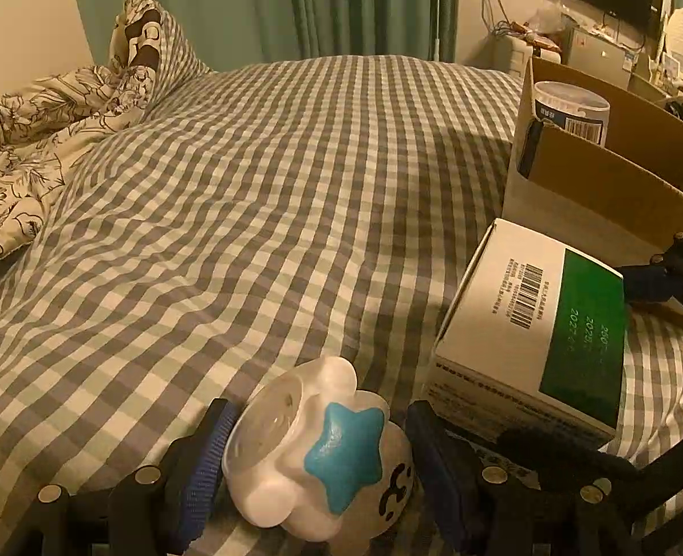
Pixel (288, 296) is how far from pixel (575, 200)?
1) 37 cm
2) 19 cm
2

Pixel (536, 416) is how far from pixel (180, 300)?
1) 8 cm
2) 16 cm
2

Pixel (602, 325) is how far from pixel (526, 318) (cm)?
4 cm.

Depth to pixel (580, 406), please.
1) 14 cm
2) 7 cm
3) 10 cm
3

Is it the case that pixel (288, 296) is closer to the camera than pixel (180, 300)?
1) No
2) Yes
1

depth from camera for pixel (526, 318)
1) 20 cm
2) 7 cm
3) 12 cm
4) 4 cm
3

What's farther from the viewpoint: pixel (602, 325) or pixel (575, 200)?
1) pixel (575, 200)
2) pixel (602, 325)
1

Give the depth of pixel (536, 416) relative to the camera.
1) 19 cm
2) 37 cm
3) 10 cm
4) 5 cm
3

